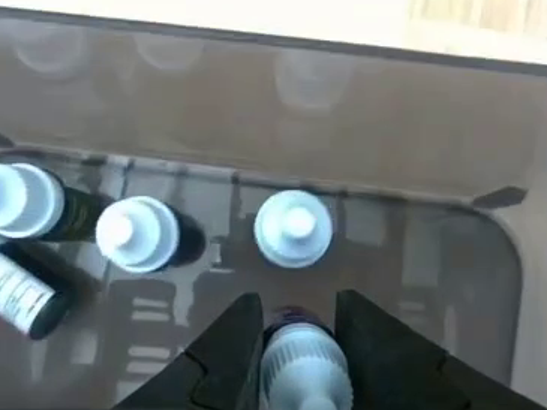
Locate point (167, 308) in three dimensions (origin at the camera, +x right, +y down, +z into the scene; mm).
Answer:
(-32, 32, 144)

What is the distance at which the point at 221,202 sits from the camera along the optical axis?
0.147 meters

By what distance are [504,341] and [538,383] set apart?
1.6 cm

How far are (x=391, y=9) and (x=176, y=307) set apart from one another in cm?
11.4

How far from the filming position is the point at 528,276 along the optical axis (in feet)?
0.498

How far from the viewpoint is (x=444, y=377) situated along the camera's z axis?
0.068 meters

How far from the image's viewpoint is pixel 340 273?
14.8 centimetres

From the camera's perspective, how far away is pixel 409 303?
0.149 metres

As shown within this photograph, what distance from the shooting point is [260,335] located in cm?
8.5

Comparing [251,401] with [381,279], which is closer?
[251,401]

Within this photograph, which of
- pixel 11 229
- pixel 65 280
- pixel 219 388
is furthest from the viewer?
pixel 65 280

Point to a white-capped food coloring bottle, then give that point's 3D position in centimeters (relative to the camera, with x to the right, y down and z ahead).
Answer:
(301, 380), at (0.4, 2.8, 7.7)

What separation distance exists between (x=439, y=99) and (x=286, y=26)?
0.168ft

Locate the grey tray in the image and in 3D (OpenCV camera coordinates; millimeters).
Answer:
(504, 280), at (70, 23, 151)

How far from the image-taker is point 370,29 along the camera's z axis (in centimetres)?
15.5

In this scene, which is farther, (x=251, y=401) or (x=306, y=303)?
(x=306, y=303)

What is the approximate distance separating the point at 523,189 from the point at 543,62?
1.59 inches

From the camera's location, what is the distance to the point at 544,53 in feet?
0.518

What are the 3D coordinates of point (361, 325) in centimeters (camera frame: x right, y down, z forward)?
(1.5, 2.1, 8.5)
